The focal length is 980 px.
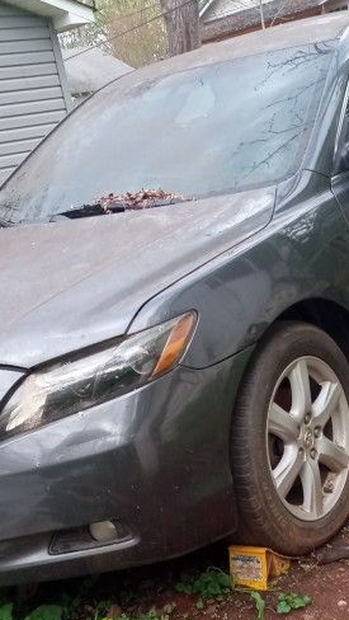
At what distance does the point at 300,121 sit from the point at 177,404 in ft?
4.33

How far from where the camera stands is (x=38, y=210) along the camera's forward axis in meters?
3.89

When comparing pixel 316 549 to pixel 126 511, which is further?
pixel 316 549

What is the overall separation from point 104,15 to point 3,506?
30570mm

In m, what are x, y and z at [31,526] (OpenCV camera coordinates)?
(-0.39, 0.58, 2.58)

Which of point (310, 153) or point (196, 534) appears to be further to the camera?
point (310, 153)

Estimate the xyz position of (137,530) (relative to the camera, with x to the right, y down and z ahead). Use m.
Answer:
(-0.10, 0.60, 2.64)

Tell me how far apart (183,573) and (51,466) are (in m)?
0.80

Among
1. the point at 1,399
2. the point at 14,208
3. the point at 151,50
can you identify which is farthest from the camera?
the point at 151,50

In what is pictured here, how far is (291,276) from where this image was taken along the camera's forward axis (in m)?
3.06

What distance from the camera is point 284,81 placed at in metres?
3.69

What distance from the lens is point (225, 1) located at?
107 feet

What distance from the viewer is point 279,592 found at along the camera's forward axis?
2.96 metres

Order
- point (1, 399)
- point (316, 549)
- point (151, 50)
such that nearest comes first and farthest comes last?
point (1, 399) < point (316, 549) < point (151, 50)

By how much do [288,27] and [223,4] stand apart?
30.1 m

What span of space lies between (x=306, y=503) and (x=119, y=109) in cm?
196

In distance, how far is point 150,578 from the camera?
3118 millimetres

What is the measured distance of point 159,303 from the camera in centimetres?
269

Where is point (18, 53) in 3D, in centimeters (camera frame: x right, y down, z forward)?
(-182, -295, 1178)

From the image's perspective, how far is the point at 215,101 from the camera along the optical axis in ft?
12.5

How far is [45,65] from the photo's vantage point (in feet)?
39.6

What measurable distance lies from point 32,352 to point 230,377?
568 millimetres
